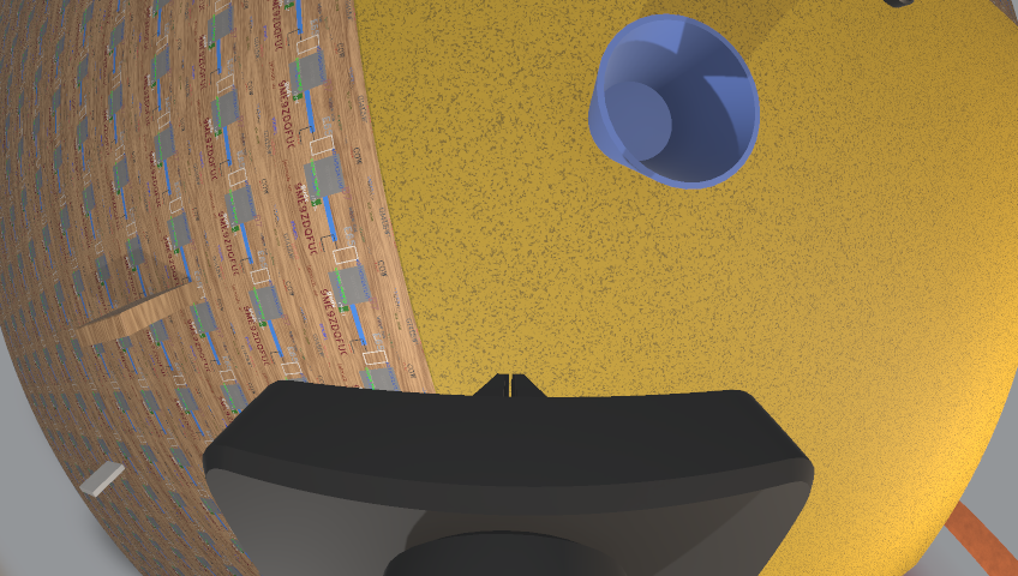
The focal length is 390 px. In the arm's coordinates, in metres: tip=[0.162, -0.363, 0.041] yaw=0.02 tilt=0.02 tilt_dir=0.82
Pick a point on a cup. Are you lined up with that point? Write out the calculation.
Cup: pixel (675, 102)
Spot straight below the gripper: (509, 291)
Gap right in the image ≈ 0.096 m
Gap up in the image ≈ 0.123 m
Image right, in the arm's axes = (cos(yaw), sin(yaw)) = (cos(0.02), sin(0.02)) = (1.000, 0.020)
Image up, in the arm's axes = (-sin(yaw), cos(yaw)) = (-0.020, 1.000)
Move = gap right × image right + gap up × image up = 0.096 × (1.000, 0.020) + 0.123 × (-0.020, 1.000) = (0.094, 0.125) m
Goal = tip + move = (0.162, -0.363) + (0.094, 0.125) = (0.256, -0.238) m
Distance to move = √(0.094² + 0.125²) = 0.156 m
Lined up (within 0.02 m)? 0.156 ≥ 0.02, so no
